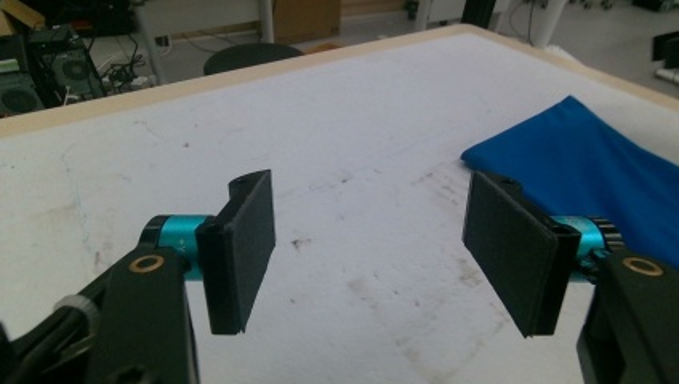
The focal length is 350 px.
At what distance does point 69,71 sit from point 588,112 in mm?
1644

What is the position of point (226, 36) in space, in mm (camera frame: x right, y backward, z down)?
(-726, -2220, -1003)

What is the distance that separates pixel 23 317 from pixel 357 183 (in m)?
0.229

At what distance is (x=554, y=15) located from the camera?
1.884m

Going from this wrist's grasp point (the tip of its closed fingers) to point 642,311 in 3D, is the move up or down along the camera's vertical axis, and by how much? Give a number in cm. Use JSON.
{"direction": "down", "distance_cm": 1.8}

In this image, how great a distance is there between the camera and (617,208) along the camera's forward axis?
27.8 centimetres

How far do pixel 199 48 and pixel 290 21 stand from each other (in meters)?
0.582

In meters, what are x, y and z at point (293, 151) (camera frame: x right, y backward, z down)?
(-0.042, -0.320, -0.038)

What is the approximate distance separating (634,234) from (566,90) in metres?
0.265

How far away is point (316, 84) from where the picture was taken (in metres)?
0.423

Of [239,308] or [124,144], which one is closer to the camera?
[239,308]

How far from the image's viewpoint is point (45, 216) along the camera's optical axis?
0.247m

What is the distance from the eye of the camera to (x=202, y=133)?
1.097 feet

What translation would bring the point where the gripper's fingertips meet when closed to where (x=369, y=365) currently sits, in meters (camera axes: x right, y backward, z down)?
(0.006, -0.072, 0.090)

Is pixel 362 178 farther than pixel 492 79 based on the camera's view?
No

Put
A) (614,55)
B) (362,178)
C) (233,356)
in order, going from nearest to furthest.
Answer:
(233,356)
(362,178)
(614,55)

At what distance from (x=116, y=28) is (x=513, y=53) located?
6.598ft

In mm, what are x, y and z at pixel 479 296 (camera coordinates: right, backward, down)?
(88, -218, 66)

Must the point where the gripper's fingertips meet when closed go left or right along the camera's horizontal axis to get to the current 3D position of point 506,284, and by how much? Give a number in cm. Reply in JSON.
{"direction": "right", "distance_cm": 3.3}

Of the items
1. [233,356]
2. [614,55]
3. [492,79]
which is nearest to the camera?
[233,356]

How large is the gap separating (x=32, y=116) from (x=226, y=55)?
2.543 ft

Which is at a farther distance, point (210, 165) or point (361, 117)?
point (361, 117)

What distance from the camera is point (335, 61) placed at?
478 millimetres

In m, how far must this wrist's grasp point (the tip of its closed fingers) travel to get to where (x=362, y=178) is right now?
0.186

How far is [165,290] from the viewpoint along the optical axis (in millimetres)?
61

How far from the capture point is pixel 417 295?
0.217 meters

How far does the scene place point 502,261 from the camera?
0.091 m
